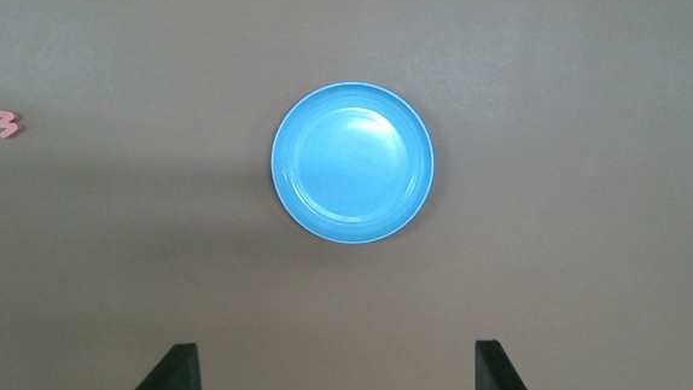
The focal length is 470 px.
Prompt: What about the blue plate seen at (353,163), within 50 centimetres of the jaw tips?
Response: Yes.

